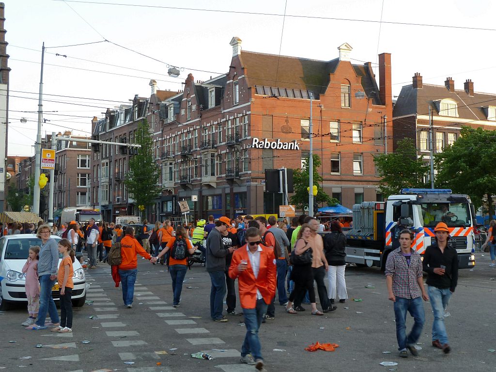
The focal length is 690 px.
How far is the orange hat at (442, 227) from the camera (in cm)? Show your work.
Edges: (434, 230), (449, 230)
Real size ≈ 21.4 cm
Size in pixels = 449 - 434 = 15 px
Distance = focal length * real size / size in pixels = 690 * 21.4 / 15 = 984.4 cm
